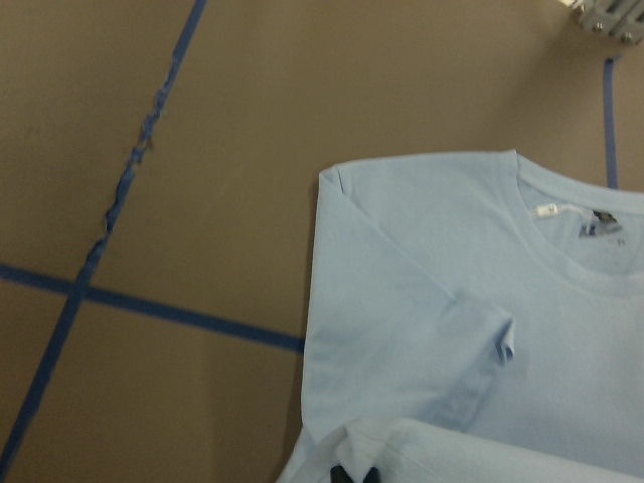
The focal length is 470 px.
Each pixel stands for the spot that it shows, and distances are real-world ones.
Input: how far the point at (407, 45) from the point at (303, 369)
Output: approx 315 millimetres
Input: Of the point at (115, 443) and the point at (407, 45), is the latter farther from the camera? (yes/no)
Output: Yes
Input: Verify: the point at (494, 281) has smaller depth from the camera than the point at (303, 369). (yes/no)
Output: No
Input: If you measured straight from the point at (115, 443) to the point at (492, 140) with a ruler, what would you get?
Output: Straight line: 374 millimetres.
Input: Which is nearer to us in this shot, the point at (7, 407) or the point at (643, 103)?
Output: The point at (7, 407) is the nearer one.
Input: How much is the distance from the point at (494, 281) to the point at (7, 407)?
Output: Estimated: 343 millimetres.
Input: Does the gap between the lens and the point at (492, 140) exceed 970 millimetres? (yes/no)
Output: No
